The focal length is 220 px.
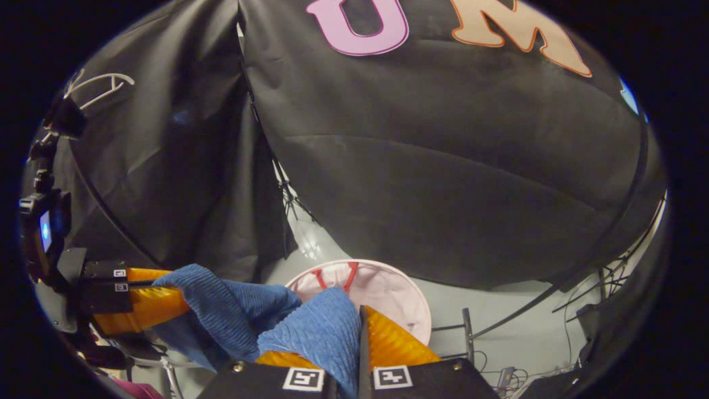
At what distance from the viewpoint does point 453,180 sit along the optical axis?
50.5 centimetres

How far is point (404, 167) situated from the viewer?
558 mm

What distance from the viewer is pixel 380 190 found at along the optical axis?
25.02 inches

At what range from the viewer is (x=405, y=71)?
0.419 m

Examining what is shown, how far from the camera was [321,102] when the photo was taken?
0.572 metres

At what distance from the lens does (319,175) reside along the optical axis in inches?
28.62

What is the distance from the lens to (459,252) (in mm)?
607

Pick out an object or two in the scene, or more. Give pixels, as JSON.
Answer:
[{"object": "round pale pink fabric hamper", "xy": [387, 292]}]

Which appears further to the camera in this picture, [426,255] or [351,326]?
[426,255]

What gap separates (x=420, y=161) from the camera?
526mm

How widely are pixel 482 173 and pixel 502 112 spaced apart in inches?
7.00

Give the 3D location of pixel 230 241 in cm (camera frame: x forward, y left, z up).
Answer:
(70.8, 47.0, -16.8)

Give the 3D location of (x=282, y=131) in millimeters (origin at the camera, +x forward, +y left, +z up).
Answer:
(698, 247, 274)

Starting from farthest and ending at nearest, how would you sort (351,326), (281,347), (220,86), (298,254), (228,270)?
(298,254), (228,270), (220,86), (351,326), (281,347)

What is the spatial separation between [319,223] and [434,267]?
0.487 meters

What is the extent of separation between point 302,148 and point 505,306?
3.207 ft

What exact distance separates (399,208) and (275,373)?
0.609 m

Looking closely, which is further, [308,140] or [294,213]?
[294,213]
